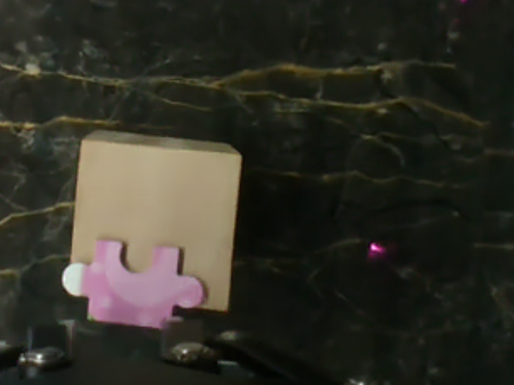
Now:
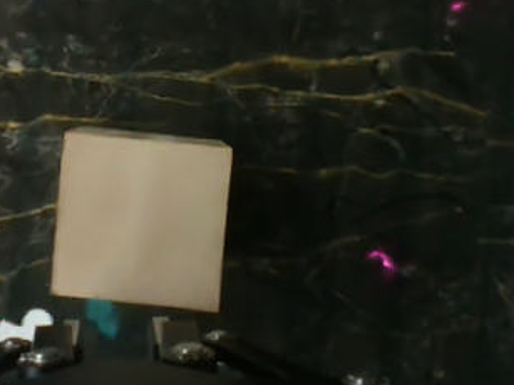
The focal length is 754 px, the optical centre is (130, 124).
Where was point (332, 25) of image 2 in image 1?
[338, 36]
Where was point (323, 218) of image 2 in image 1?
[326, 221]
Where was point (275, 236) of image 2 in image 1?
[279, 237]
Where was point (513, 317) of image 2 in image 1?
[505, 318]
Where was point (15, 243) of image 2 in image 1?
[29, 239]
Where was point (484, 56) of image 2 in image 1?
[484, 68]
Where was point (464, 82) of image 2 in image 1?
[464, 93]
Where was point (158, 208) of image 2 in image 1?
[171, 209]
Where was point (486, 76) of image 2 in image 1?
[485, 87]
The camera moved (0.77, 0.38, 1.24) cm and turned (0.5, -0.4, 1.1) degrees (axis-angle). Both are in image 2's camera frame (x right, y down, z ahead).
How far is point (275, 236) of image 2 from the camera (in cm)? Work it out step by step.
Same point in image 1: (279, 237)
Lens distortion: small
Corrected for the turn = (279, 237) rotated by (-0.5, 0.4, -1.1) degrees = (287, 241)
Shift in x = 287 - 275 = 12 px
Pixels from centre = 287 - 130 = 157 px
Depth = (focal length * move right - pixels from centre * move ahead) / shift = (754 * 0.77 - 157 * 1.24) / 12 = (580.58 - 194.68) / 12 = 385.9 / 12 = 32.2 cm
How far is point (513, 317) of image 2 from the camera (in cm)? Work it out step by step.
Same point in image 1: (505, 318)
Lens distortion: small
Corrected for the turn = (505, 318) rotated by (-0.5, 0.4, -1.1) degrees = (516, 318)
Shift in x = 516 - 513 = 3 px, too small to triangulate
Depth by eye ~ 32.0 cm
